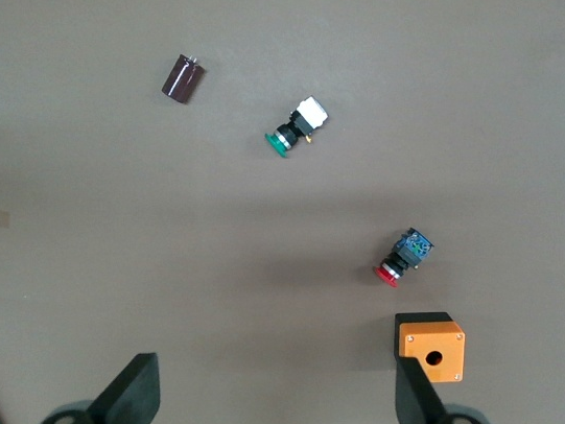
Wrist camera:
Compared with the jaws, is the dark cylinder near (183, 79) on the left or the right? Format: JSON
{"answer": "left"}
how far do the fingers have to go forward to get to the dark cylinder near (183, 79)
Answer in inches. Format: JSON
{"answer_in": 13.7}
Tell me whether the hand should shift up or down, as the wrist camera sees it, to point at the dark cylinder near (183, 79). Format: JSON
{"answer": "up"}
